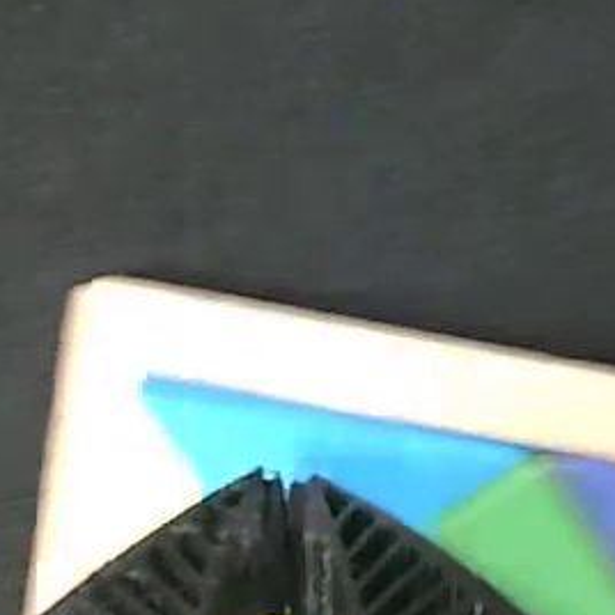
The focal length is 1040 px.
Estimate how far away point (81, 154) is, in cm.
14.5
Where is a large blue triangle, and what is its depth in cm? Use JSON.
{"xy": [416, 471], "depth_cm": 14.0}
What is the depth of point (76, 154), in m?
0.14
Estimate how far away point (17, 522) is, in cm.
15.3
